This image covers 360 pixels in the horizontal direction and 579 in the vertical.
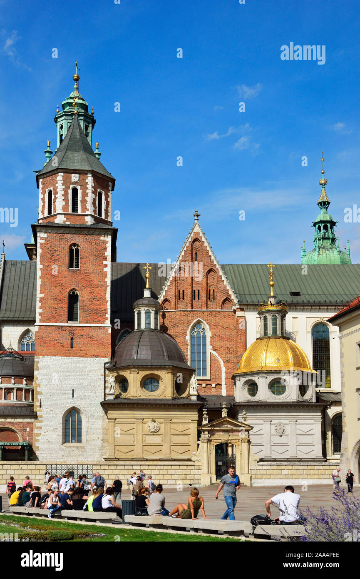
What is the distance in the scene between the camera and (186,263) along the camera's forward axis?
55625mm

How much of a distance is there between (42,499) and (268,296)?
36.8 meters

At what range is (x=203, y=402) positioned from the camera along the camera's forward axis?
48.2 m

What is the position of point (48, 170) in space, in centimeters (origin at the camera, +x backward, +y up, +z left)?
(-5247, 831, 916)

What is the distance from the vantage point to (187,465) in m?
38.2

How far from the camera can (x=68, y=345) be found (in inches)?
1909

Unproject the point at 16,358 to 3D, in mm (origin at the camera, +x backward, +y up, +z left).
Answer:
(-50719, -4666, 11014)

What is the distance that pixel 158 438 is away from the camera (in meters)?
46.6

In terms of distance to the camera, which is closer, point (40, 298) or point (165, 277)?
point (40, 298)

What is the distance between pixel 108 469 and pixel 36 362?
13764mm

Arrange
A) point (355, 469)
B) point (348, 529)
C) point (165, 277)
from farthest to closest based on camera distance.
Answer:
1. point (165, 277)
2. point (355, 469)
3. point (348, 529)

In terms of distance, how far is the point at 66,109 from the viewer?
70062 mm

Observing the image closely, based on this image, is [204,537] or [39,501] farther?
[39,501]

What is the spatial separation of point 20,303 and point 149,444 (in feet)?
53.8

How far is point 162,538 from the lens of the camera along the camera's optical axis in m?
15.3

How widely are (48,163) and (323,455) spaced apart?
27.6 meters

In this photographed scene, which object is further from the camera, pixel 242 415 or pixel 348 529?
pixel 242 415

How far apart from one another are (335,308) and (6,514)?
130ft

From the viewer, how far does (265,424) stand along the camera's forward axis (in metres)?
48.5

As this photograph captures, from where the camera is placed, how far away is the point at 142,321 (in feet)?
171

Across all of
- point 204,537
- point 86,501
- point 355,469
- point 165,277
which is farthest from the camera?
point 165,277

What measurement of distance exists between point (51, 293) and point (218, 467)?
1630 cm
